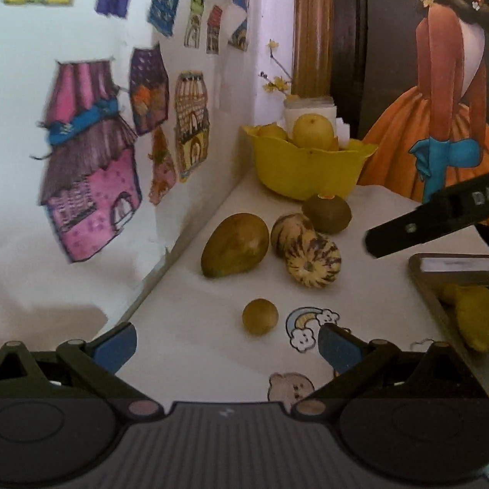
1. In top-left-origin pixel coordinates, would checking whether the y of the kiwi is below the y of the small round green fruit located at 260,317 numerically return true?
yes
2. If sunlight bounced off a mirror at the green-brown mango and landed on the kiwi, which way in the frame would the reflected light travel, left or right?
right
3. Looking from the bottom of the picture upward, is the green-brown mango seen earlier than the yellow fruit located at 313,131?
yes
